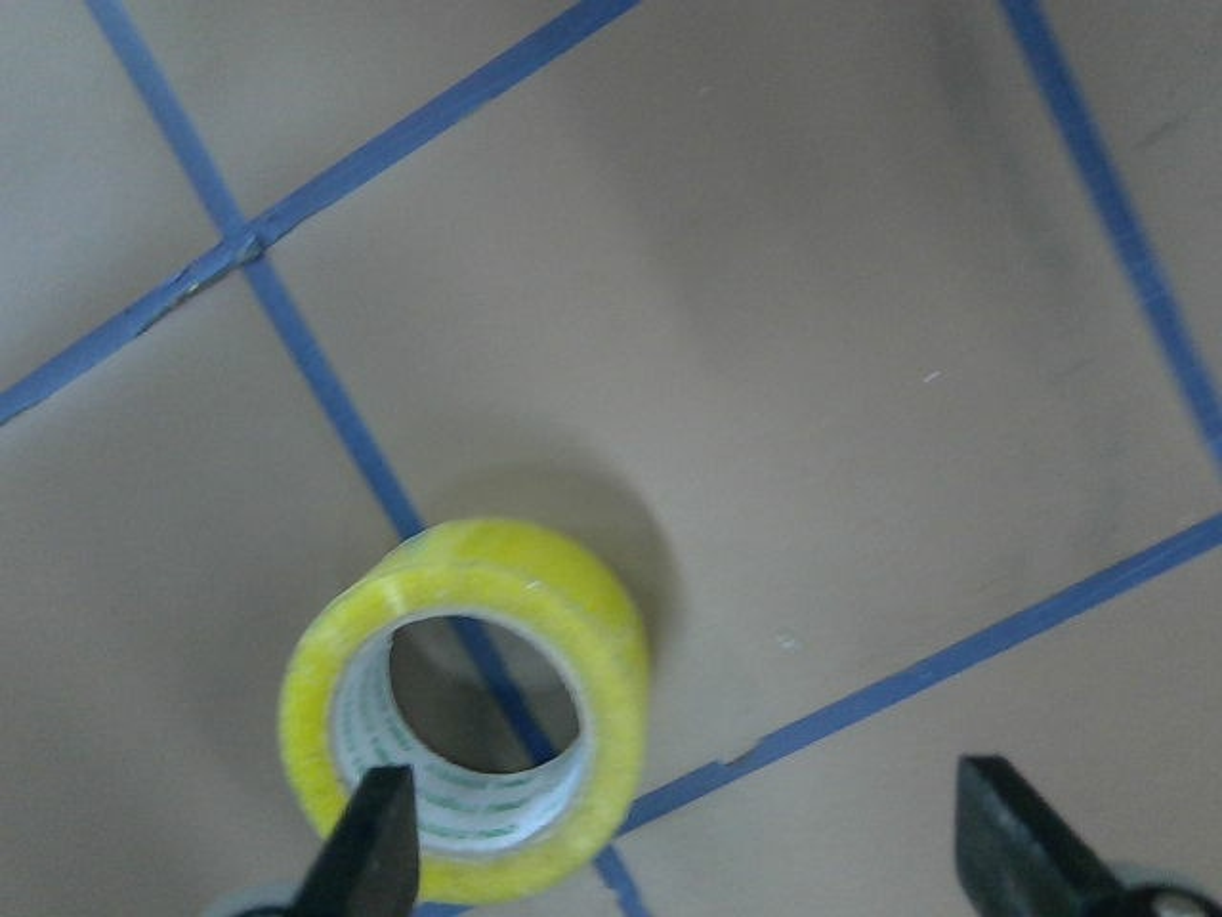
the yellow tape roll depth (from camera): 0.278 m
